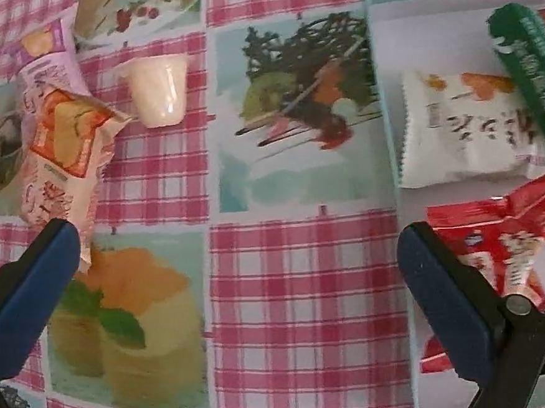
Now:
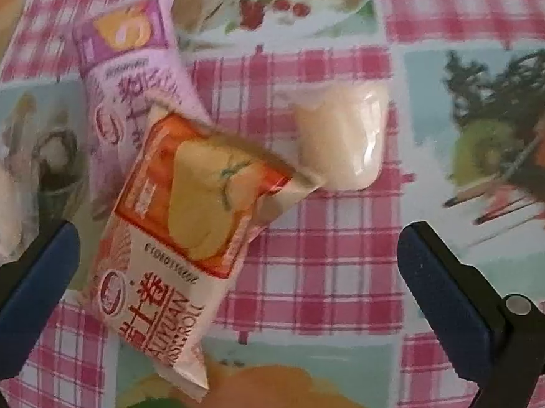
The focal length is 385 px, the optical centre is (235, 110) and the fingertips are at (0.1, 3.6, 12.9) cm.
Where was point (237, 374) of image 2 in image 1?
[110, 256]
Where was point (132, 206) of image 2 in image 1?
[37, 143]
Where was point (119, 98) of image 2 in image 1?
[35, 85]
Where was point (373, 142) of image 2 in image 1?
[173, 94]
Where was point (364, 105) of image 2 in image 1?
[160, 70]
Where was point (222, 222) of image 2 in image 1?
[76, 144]
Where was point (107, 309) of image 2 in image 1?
[29, 209]
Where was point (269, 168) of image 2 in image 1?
[98, 112]
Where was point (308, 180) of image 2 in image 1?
[120, 118]
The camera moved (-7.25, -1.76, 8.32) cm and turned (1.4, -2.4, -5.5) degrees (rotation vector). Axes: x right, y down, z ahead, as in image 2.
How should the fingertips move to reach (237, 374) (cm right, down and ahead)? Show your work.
In image 1: (110, 256)
Lens distortion: too large to triangulate
Depth by eye ≈ 12.2 cm
Right of the camera ≈ 0.1 cm
Down from the camera ≈ 10.2 cm
From the fingertips = (right, down, depth) - fingertips = (0.1, 10.2, 12.2) - (0.1, 3.6, 12.9) = (0.0, 6.6, -0.7) cm
Between the fingers? no
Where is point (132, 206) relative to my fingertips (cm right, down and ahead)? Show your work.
In image 1: (37, 143)
Lens distortion: too large to triangulate
Depth by eye ≈ 11.7 cm
Right of the camera ≈ -3.3 cm
Down from the camera ≈ 3.1 cm
From the fingertips = (right, down, depth) - fingertips = (-3.3, 3.1, 11.7) - (0.1, 3.6, 12.9) = (-3.4, -0.5, -1.2) cm
Between the fingers? maybe
